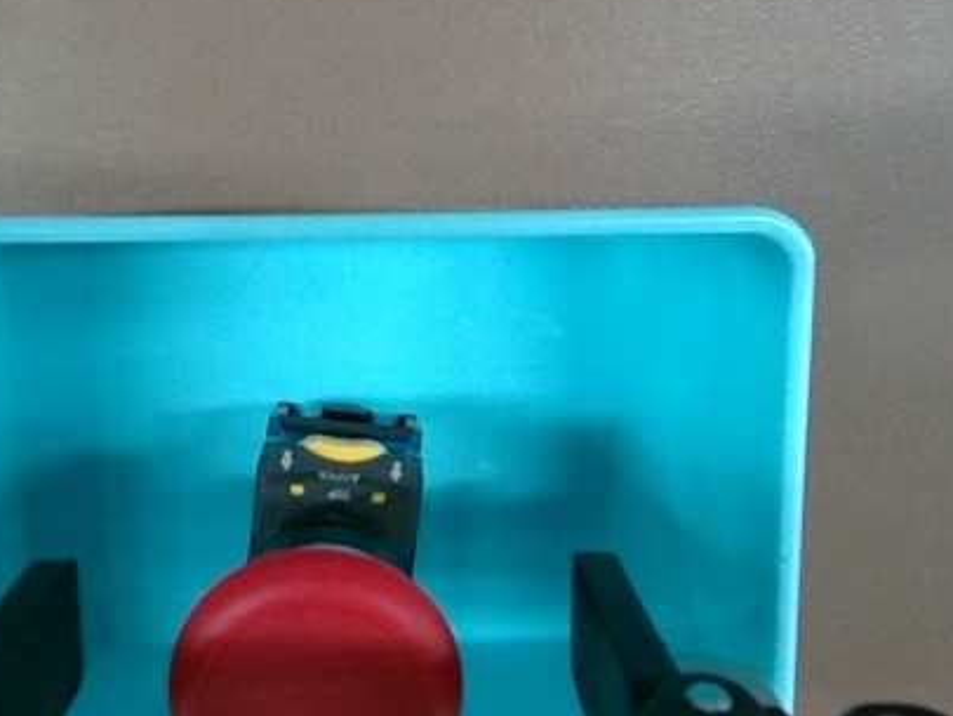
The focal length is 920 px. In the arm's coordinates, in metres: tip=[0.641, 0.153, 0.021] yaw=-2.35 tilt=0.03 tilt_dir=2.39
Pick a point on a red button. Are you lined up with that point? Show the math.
Red button: pixel (318, 670)
Spot straight below the gripper: (328, 583)
Error right in the picture ≈ 0.002 m
Error up in the picture ≈ 0.015 m (measured parallel to the ground, though from here the point appears below the landing spot)
Picture right, in the arm's axes = (cos(yaw), sin(yaw)) = (cos(-2.35), sin(-2.35)) = (-0.703, -0.711)
Picture up, in the arm's axes = (-sin(yaw), cos(yaw)) = (0.711, -0.703)
Move = error right × picture right + error up × picture up = 0.002 × (-0.703, -0.711) + 0.015 × (0.711, -0.703) = (0.009, -0.012) m
New position = tip + move = (0.641, 0.153) + (0.009, -0.012) = (0.650, 0.141) m
Length of the move = √(0.009² + (-0.012)²) = 0.015 m
Lined up (within 0.02 m)? 0.015 < 0.02, so yes
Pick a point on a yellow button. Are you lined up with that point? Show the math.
Yellow button: pixel (340, 451)
Spot straight below the gripper: (328, 583)
Error right in the picture ≈ 0.002 m
Error up in the picture ≈ 0.029 m
Picture right, in the arm's axes = (cos(yaw), sin(yaw)) = (cos(-2.35), sin(-2.35)) = (-0.703, -0.711)
Picture up, in the arm's axes = (-sin(yaw), cos(yaw)) = (0.711, -0.703)
Move = error right × picture right + error up × picture up = 0.002 × (-0.703, -0.711) + 0.029 × (0.711, -0.703) = (0.019, -0.022) m
New position = tip + move = (0.641, 0.153) + (0.019, -0.022) = (0.660, 0.131) m
Length of the move = √(0.019² + (-0.022)²) = 0.029 m
Lined up (within 0.02 m)? 0.029 ≥ 0.02, so no
